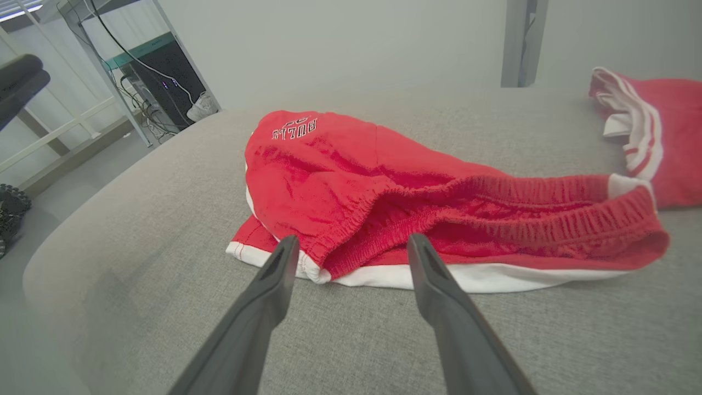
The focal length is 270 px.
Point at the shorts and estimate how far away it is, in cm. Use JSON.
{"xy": [340, 175], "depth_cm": 20.9}
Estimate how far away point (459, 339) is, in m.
0.067
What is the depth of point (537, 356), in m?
0.124
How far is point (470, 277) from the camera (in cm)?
14.9
